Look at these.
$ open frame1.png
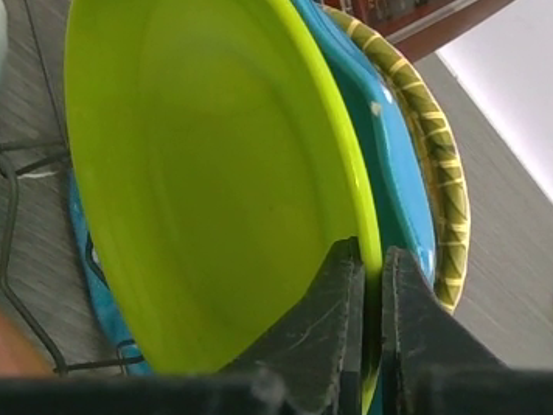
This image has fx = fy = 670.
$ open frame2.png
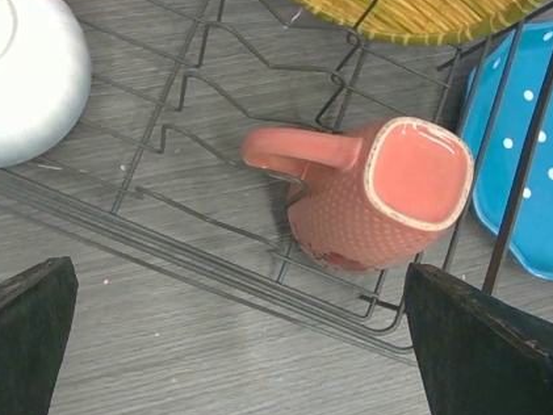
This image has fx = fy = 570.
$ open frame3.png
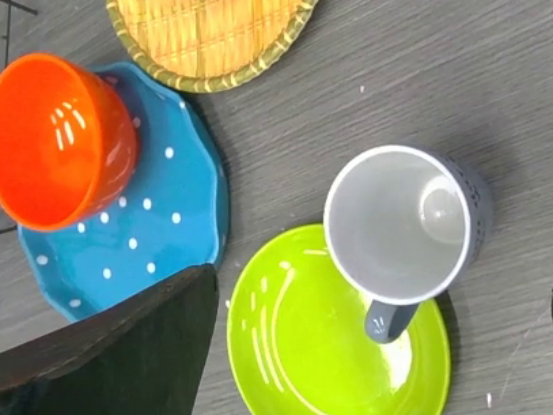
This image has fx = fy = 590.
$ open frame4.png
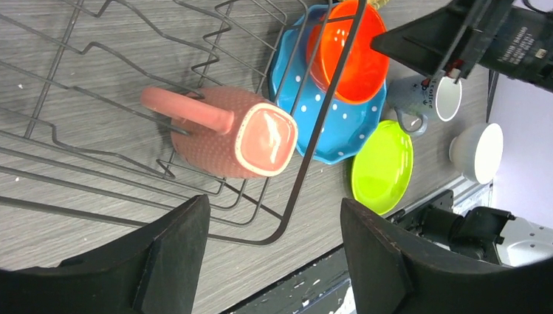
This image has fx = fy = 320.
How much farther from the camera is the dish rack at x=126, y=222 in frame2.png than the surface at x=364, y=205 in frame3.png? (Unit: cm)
8.0 cm.
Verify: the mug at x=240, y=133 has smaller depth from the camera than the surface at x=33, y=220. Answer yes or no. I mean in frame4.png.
Yes.
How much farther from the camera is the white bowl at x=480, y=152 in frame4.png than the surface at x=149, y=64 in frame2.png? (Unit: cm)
22.1 cm.
